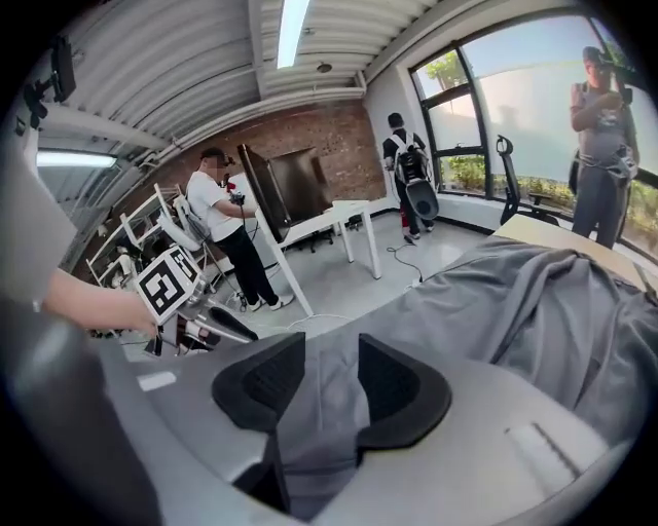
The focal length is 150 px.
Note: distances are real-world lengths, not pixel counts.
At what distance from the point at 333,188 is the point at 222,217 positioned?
7.395ft

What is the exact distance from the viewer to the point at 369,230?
1.248m

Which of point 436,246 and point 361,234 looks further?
point 361,234

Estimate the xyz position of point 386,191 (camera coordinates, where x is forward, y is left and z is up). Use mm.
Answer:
(3107, -1124, 1482)

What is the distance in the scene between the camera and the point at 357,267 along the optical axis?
1.752 m

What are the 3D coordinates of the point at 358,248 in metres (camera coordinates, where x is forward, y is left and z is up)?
(2.162, -0.341, 0.167)

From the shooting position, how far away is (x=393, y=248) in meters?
1.887

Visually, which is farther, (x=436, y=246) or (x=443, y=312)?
(x=436, y=246)

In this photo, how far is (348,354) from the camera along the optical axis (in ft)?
0.662

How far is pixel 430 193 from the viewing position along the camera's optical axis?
1.456m

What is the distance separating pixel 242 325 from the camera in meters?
0.246

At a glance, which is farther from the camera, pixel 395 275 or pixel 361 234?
pixel 361 234

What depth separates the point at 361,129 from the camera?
2.468 metres

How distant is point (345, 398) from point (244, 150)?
2.570 ft

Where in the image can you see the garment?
[535, 299]

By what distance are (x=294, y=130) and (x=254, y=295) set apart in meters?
2.717

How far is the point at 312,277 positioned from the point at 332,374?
5.469ft

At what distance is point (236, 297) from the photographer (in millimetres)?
1909
